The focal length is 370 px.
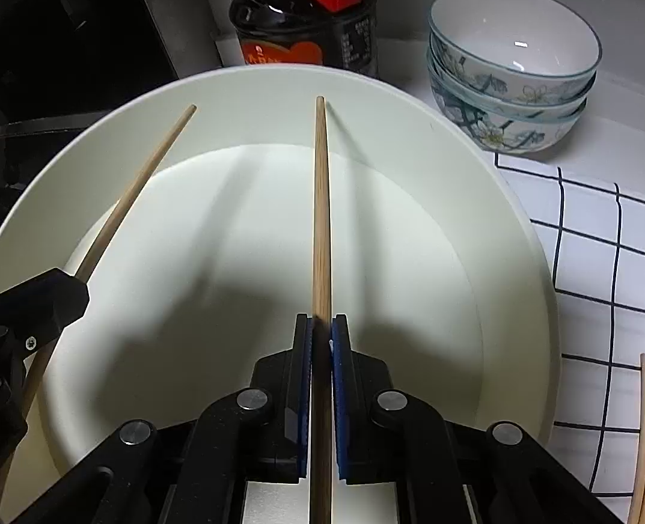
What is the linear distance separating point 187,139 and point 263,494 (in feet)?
0.705

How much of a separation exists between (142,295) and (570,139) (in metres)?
0.338

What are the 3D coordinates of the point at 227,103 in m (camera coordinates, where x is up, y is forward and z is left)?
(0.098, 0.210, 0.059)

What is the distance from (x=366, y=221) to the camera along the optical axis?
20.0 centimetres

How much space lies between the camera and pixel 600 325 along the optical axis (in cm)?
17.5

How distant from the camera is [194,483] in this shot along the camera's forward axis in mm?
50

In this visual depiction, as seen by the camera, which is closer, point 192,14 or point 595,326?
point 595,326

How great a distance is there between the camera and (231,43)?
30.9 centimetres

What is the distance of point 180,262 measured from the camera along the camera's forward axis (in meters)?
0.203

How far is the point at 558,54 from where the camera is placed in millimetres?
170

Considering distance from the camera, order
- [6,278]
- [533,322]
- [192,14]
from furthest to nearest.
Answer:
[192,14]
[6,278]
[533,322]

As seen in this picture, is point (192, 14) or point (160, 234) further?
point (192, 14)

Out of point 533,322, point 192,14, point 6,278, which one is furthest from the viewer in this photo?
point 192,14

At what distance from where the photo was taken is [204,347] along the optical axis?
17.8cm

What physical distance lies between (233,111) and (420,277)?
0.494 ft

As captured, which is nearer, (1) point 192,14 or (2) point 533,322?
(2) point 533,322

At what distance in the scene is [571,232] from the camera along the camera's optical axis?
19.4cm

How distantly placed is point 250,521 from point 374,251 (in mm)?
147

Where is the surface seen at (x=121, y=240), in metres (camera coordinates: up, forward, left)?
(0.013, 0.216, 0.131)

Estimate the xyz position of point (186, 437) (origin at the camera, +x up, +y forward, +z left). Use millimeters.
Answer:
(-37, 67, 28)

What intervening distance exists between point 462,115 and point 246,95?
0.135 meters

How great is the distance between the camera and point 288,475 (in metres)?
0.062

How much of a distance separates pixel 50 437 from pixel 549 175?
35.6 centimetres
